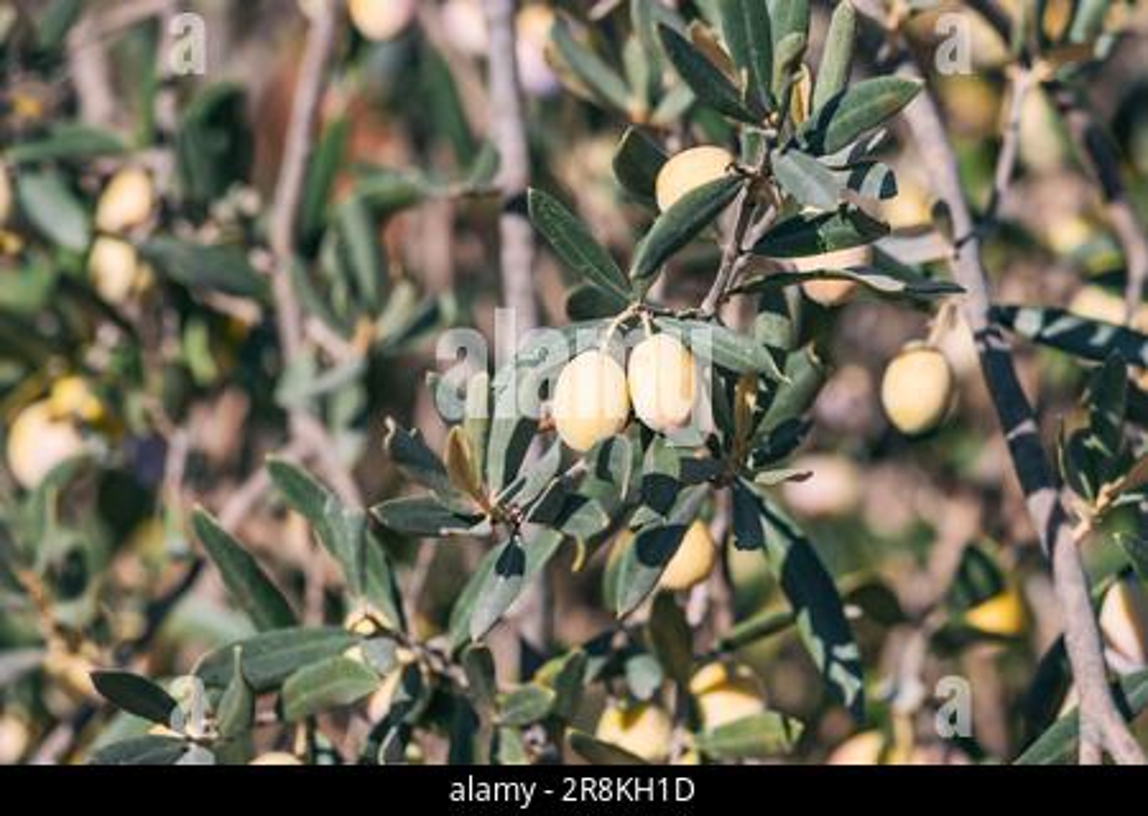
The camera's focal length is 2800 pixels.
viewer distance to the olive leaf at <855, 113> - 57.5 cm
Distance (the olive leaf at <855, 113>, the cluster of olives at <623, 391>) - 7.5 cm
the cluster of olives at <623, 391> longest dimension - 3.0 cm
the yellow olive at <590, 401> physical width - 1.6 cm
